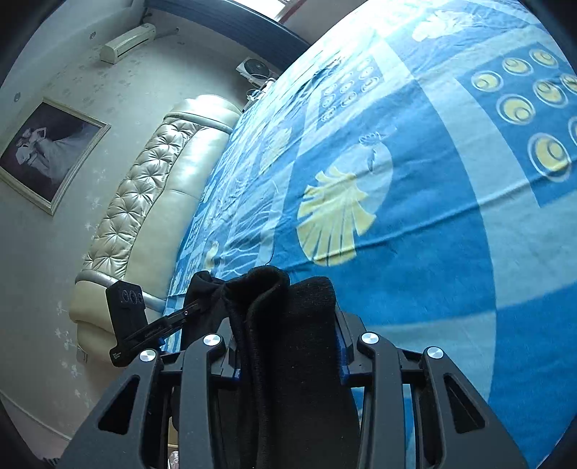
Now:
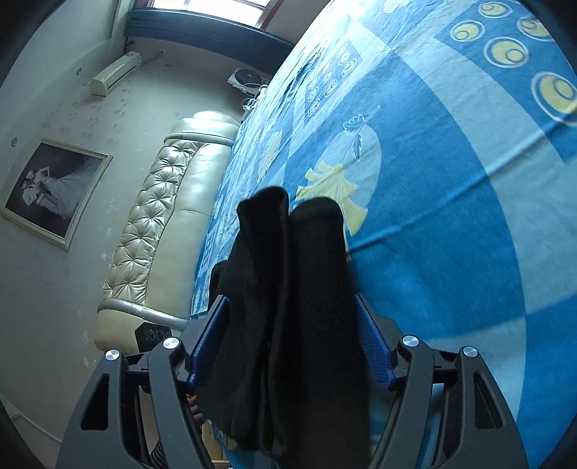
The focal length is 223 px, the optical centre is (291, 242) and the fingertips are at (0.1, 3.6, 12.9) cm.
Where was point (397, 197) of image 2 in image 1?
[402, 209]
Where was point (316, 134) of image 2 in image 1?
[330, 140]
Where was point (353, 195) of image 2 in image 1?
[363, 202]
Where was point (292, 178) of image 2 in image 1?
[301, 177]
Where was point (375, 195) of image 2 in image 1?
[383, 205]
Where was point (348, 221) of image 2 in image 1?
[357, 223]
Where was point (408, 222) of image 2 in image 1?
[409, 229]
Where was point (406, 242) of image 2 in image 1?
[406, 245]
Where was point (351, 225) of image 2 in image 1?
[359, 226]
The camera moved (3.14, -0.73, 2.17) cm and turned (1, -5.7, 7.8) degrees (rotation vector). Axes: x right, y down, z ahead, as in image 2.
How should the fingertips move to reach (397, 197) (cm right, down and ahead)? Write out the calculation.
Same point in image 1: (402, 209)
Lens distortion: too large to triangulate
Estimated depth ≈ 12.9 cm
Right of the camera ≈ 6.7 cm
Down from the camera ≈ -2.9 cm
Offset = (right, down, depth) - fingertips = (6.7, -2.9, 12.9) - (0.1, 3.6, 12.9) = (6.6, -6.5, 0.0) cm
Between the fingers? no
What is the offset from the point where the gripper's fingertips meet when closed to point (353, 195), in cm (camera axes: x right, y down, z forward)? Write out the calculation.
Same point in image 1: (363, 202)
Lens distortion: small
Corrected for the turn = (363, 202) rotated by (-1, 5.7, -7.8) degrees = (382, 193)
Parallax in x = 382 - 353 = 29 px
Pixels from centre = 382 - 291 = 91 px
Depth = (focal length * move right - pixels from centre * move ahead) / parallax = (223 * 3.14 - 91 * 2.17) / 29 = (700.22 - 197.47) / 29 = 502.75 / 29 = 17.3 cm
Right of the camera ≈ 5.0 cm
Down from the camera ≈ -3.8 cm
Offset = (right, down, depth) - fingertips = (5.0, -3.8, 17.3) - (0.1, 3.6, 12.9) = (4.9, -7.4, 4.4) cm
Between the fingers? no
